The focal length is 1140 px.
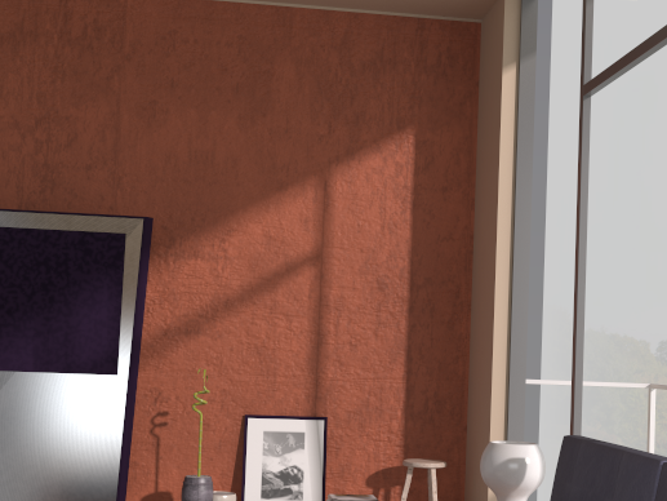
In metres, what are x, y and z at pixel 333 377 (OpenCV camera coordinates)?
(0.00, 0.72, 6.44)

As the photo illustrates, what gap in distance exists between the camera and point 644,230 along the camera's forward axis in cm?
2294

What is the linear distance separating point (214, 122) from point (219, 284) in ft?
3.00

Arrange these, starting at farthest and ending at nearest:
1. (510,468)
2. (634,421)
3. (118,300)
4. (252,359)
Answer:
(634,421) → (252,359) → (118,300) → (510,468)

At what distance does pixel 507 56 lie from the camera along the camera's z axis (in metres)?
6.09

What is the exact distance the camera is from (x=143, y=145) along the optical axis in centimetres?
646

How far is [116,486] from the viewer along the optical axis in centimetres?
582

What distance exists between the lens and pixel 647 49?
14.1ft

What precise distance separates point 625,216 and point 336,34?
17.6m

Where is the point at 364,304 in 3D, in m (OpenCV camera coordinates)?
(0.18, 0.30, 6.49)

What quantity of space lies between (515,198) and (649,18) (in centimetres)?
1872

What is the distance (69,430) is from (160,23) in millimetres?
2309

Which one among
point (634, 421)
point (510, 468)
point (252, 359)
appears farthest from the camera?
point (634, 421)

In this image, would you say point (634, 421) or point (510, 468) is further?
point (634, 421)

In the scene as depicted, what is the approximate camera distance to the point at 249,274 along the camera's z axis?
645cm

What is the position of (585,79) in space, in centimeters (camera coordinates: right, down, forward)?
(113, -77, 508)

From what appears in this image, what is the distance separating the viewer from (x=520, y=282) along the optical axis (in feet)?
19.6

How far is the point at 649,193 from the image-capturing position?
903 inches

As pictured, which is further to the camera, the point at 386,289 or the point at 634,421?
the point at 634,421

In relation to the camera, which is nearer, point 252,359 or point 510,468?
point 510,468

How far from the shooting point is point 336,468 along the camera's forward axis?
21.0 ft

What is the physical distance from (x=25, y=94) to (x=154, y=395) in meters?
1.80

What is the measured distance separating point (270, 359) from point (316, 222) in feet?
2.67
